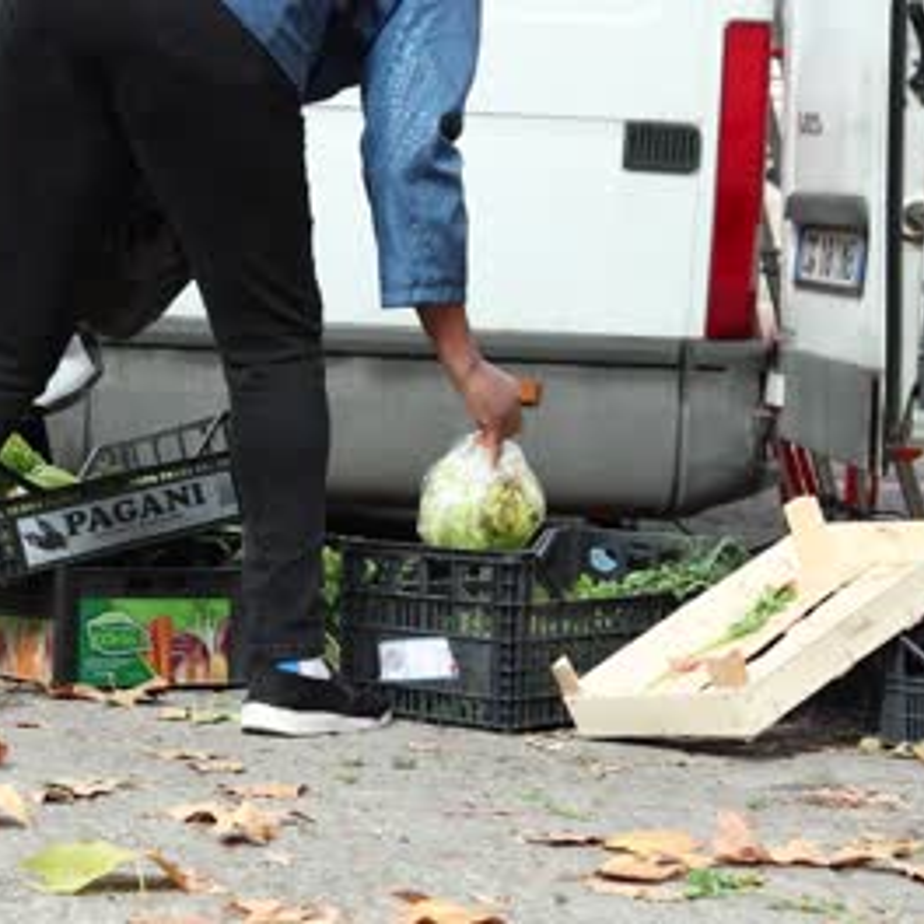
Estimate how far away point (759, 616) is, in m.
8.617
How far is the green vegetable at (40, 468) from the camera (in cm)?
945.8
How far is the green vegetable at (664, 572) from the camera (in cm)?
917.6
